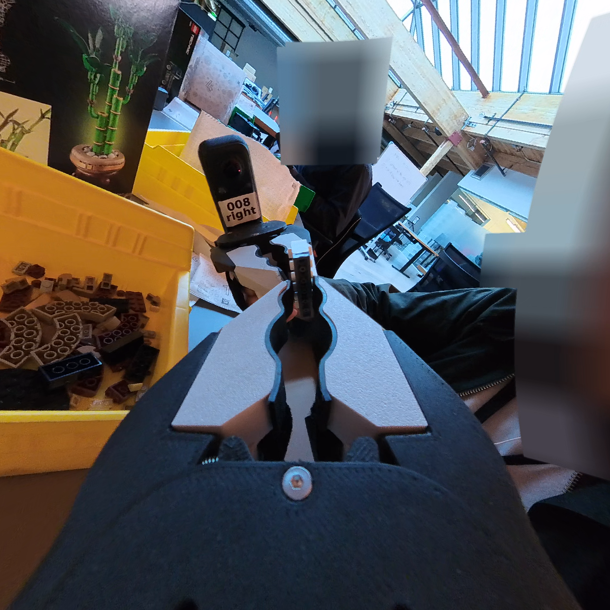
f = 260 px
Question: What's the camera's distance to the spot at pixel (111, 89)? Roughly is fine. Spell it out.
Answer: eleven inches

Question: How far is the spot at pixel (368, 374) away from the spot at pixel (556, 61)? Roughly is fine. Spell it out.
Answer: two hundred seventy-four inches

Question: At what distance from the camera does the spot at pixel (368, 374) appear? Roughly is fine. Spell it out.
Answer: three inches

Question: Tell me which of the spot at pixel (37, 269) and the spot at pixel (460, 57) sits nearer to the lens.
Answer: the spot at pixel (37, 269)

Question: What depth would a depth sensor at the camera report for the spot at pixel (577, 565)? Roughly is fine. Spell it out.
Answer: nine inches

